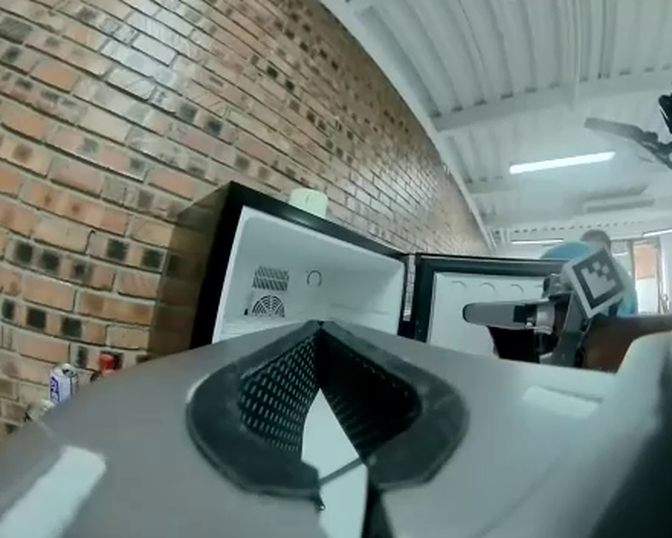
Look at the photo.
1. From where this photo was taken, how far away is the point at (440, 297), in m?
0.460 m
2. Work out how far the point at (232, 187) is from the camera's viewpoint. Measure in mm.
215 mm
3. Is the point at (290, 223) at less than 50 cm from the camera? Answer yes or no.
Yes
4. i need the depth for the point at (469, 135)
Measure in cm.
221.5 cm
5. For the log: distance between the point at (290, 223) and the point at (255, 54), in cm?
68.2 cm
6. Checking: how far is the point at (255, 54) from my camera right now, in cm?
50.1 cm
